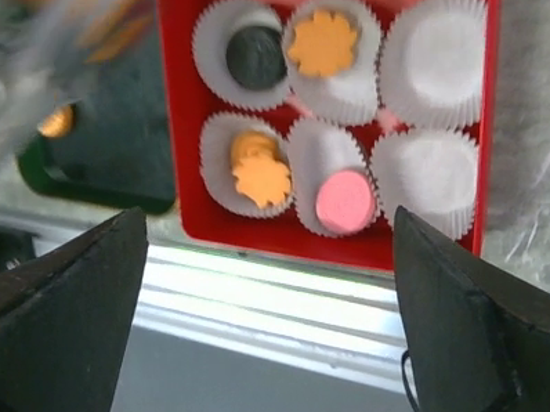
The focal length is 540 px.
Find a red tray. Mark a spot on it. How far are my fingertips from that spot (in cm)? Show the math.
Where the fingertips would meet: pixel (266, 223), depth ≈ 14.9 cm
Red tray: pixel (165, 35), depth ≈ 35.0 cm
Ahead = object depth − fingertip depth = 35.0 − 14.9 = 20.1 cm
Right of the fingertips ≈ -7.2 cm
Down from the fingertips ≈ -9.6 cm
Straight-line distance = √(ahead² + right² + down²) = √(20.1² + (-7.2)² + (-9.6)²) = 23.4 cm
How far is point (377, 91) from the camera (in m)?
0.332
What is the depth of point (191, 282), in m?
0.477
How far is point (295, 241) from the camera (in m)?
0.370
